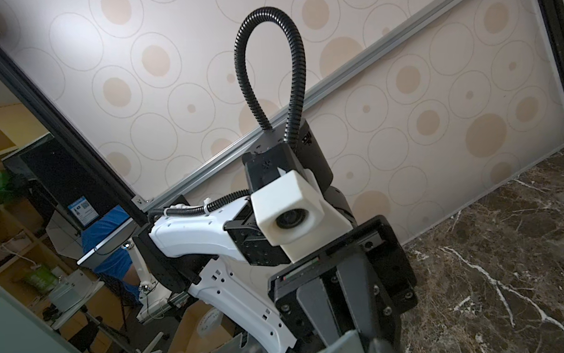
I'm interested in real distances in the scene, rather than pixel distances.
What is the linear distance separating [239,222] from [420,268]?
0.499 m

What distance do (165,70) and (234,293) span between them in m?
0.474

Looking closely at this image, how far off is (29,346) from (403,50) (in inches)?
110.46

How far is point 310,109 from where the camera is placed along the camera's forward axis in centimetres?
72.8

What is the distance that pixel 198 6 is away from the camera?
0.673 metres

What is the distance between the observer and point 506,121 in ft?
2.352

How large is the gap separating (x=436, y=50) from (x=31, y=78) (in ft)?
2.885

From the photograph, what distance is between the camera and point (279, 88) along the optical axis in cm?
71.8

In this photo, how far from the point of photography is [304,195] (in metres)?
0.167

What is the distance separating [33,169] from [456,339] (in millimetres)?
1012

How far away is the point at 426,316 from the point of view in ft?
1.876

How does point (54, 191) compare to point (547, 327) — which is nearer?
point (547, 327)

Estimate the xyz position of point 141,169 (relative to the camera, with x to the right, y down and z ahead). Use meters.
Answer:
(-0.327, -0.015, 0.788)

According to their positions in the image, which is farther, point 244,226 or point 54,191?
point 54,191

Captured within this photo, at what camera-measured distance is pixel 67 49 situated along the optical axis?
0.708 meters

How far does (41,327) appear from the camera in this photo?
2220 millimetres

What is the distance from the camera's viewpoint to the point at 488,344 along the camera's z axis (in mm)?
462

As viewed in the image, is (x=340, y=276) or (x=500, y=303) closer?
(x=340, y=276)

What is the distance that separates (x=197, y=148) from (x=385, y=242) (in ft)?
2.038

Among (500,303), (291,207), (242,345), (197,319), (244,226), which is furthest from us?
(197,319)

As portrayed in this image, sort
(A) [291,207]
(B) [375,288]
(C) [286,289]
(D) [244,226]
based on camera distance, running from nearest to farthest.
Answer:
(A) [291,207]
(B) [375,288]
(C) [286,289]
(D) [244,226]

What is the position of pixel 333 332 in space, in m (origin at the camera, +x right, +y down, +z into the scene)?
(0.032, 0.087, 0.182)

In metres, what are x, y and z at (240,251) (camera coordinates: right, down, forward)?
(-0.045, 0.080, 0.361)
